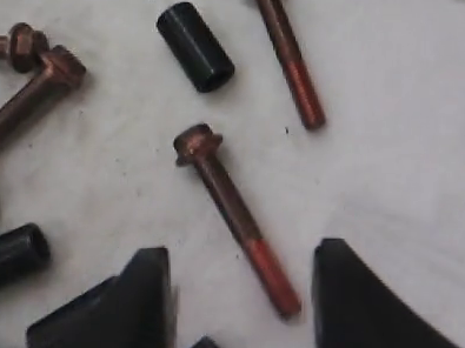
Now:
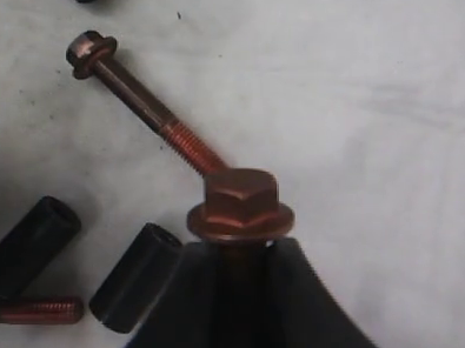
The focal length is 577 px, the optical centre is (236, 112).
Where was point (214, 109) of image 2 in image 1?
[299, 233]
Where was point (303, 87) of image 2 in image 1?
[394, 237]
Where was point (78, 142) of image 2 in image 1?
[156, 225]
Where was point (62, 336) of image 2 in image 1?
out of view
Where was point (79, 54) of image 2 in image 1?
[188, 145]
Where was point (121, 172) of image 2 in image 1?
[191, 268]
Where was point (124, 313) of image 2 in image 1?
out of view
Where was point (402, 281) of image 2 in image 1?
out of view
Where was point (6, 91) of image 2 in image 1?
[102, 154]
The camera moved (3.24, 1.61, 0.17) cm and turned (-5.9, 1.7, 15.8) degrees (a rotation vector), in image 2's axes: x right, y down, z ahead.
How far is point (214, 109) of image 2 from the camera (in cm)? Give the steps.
Match in image 1: (299, 233)
Lens distortion: small
Without the rotation = (299, 233) rotated by (5.9, -1.7, -15.8) degrees = (303, 154)
Parallax in x = 303 − 214 = 89 px
Pixels from centre = 303 − 236 = 67 px
Depth = (focal length × move right − pixels from centre × move ahead) / parallax = (577 × 3.24 − 67 × 0.17) / 89 = (1869.48 − 11.39) / 89 = 1858.09 / 89 = 20.9 cm
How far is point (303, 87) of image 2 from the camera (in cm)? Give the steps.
Match in image 1: (394, 237)
Lens distortion: small
Without the rotation = (394, 237) rotated by (5.9, -1.7, -15.8) degrees = (393, 132)
Parallax in x = 393 − 303 = 90 px
Pixels from centre = 393 − 236 = 157 px
Depth = (focal length × move right − pixels from centre × move ahead) / parallax = (577 × 3.24 − 157 × 0.17) / 90 = (1869.48 − 26.69) / 90 = 1842.79 / 90 = 20.5 cm
